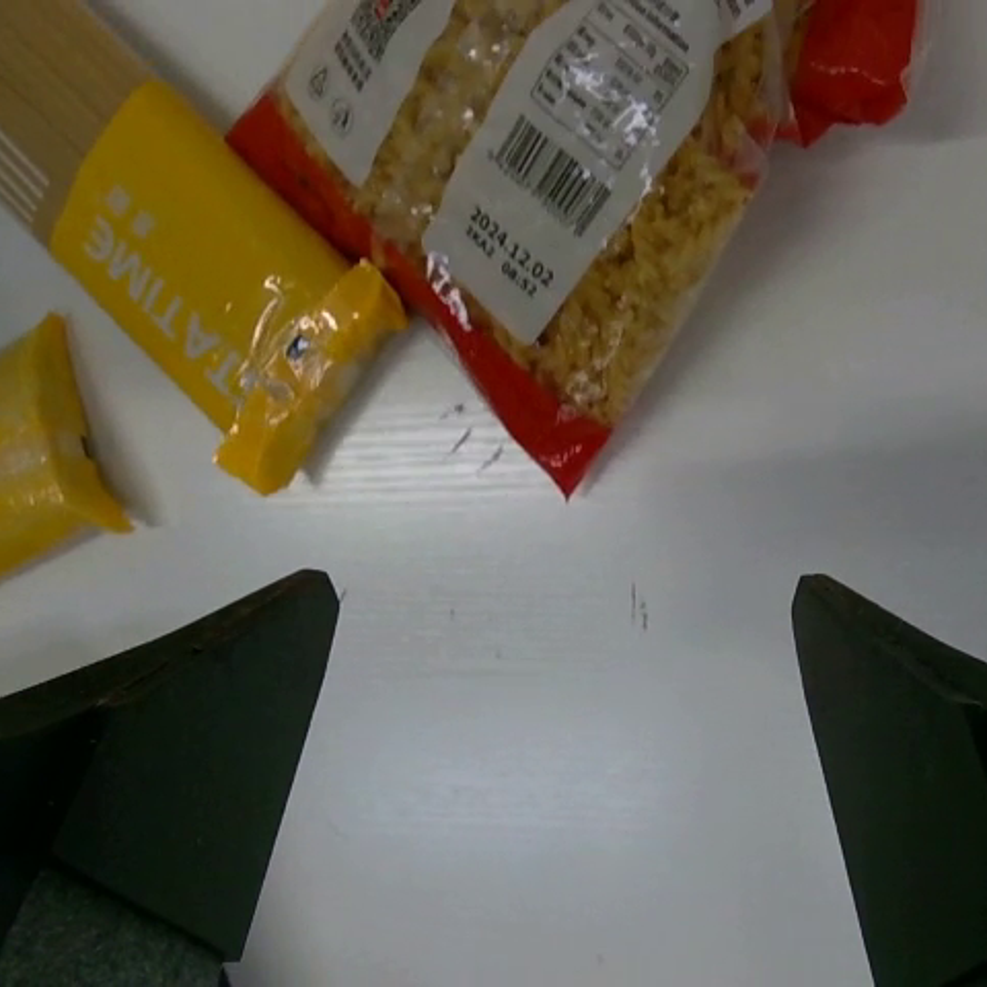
Operator: Robot, how far forward along the approach axis is the bag at (543, 163) from your fingertips? Round it.
Robot: about 12 centimeters
